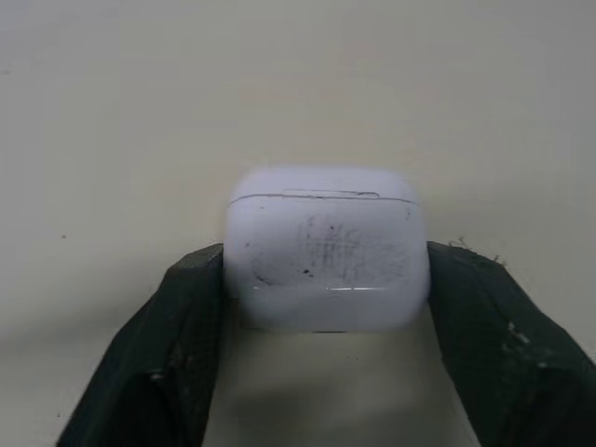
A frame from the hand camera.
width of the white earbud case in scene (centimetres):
5.0
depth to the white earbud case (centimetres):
8.6
